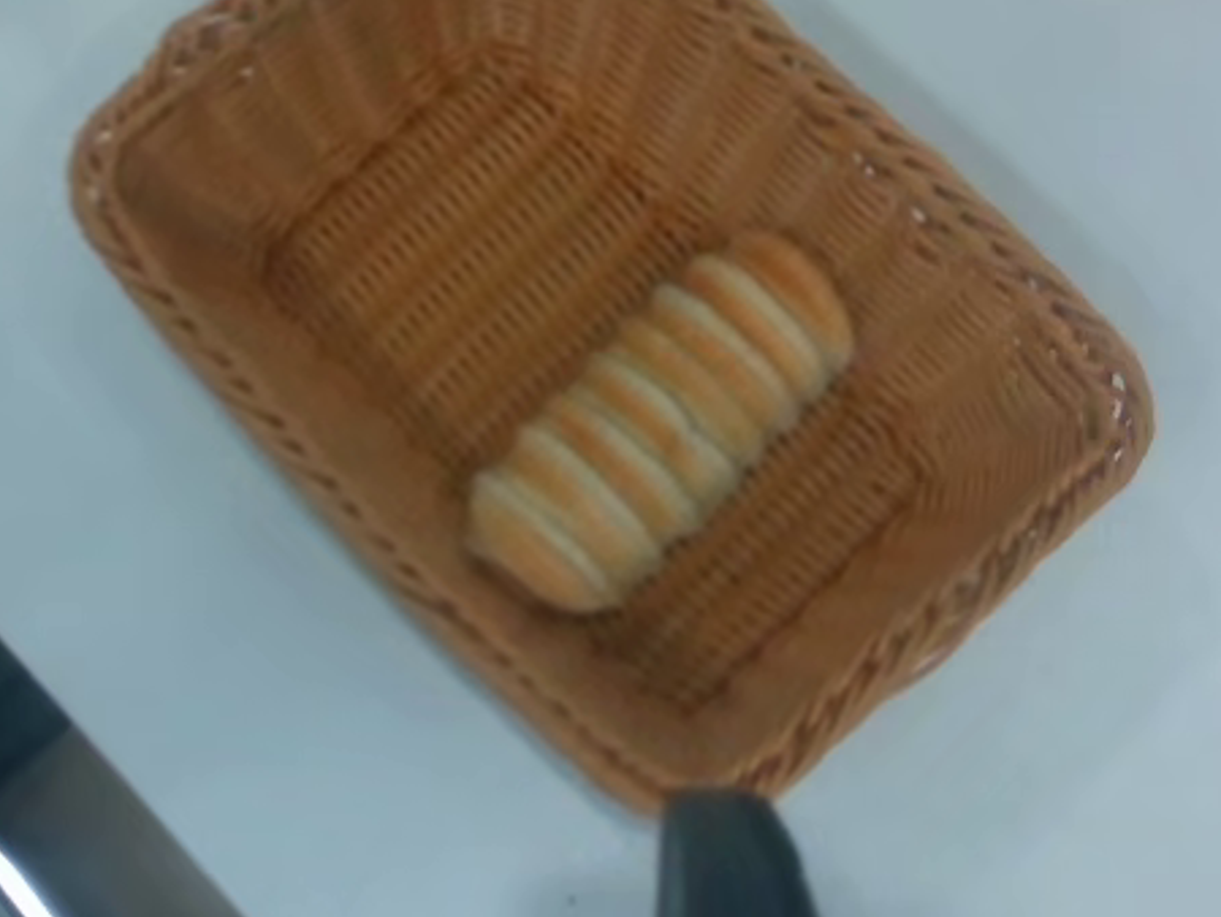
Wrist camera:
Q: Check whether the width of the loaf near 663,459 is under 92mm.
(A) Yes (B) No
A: (A) Yes
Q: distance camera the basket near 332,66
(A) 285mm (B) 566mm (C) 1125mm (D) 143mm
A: (B) 566mm
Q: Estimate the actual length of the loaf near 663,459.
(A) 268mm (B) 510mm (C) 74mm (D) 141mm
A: (D) 141mm
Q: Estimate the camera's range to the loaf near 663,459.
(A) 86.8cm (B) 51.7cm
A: (B) 51.7cm
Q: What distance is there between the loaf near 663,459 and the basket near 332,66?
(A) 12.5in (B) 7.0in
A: (B) 7.0in
